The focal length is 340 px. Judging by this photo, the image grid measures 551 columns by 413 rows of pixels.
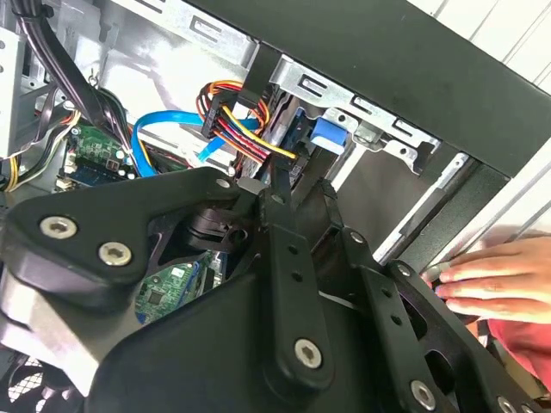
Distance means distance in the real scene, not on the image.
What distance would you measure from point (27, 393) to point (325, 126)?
37.7 cm

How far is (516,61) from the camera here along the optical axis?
0.29m

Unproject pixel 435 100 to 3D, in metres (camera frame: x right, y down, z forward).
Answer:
(0.067, -0.043, 0.141)

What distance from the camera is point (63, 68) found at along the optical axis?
17.5cm

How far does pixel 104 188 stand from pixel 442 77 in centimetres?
13.0

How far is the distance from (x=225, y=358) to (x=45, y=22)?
0.600 ft

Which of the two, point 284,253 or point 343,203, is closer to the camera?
point 284,253

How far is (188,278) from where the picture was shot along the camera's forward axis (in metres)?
0.40

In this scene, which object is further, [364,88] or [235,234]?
[364,88]

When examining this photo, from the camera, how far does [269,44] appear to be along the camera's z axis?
0.425 ft

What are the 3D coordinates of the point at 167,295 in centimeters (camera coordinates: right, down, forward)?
(-13.1, 11.2, 41.9)

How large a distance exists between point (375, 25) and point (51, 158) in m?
0.32

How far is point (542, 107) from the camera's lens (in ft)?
0.47

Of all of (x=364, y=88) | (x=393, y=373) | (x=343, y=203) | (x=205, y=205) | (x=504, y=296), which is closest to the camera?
(x=393, y=373)

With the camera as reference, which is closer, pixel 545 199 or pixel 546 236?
pixel 545 199

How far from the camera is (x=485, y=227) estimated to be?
1.283 ft

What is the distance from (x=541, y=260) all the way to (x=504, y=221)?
0.05 meters

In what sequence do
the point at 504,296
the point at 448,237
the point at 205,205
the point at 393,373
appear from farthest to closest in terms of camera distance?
the point at 504,296 > the point at 448,237 > the point at 205,205 > the point at 393,373

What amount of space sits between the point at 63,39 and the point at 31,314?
0.23m

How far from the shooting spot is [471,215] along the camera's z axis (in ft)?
0.55

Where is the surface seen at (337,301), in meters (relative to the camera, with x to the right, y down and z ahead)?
(0.017, 0.026, 0.092)

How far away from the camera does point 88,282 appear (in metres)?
0.06

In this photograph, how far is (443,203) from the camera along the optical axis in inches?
6.58
